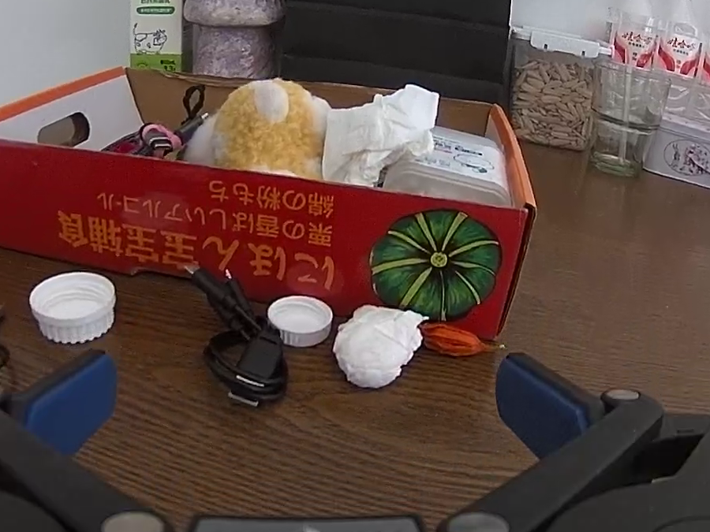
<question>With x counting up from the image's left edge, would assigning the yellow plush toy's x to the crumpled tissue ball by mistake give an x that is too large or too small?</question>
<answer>Too small.</answer>
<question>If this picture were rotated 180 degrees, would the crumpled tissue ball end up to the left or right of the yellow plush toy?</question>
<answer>Left.</answer>
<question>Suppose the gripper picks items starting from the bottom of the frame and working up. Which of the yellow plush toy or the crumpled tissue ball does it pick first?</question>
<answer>The crumpled tissue ball.</answer>
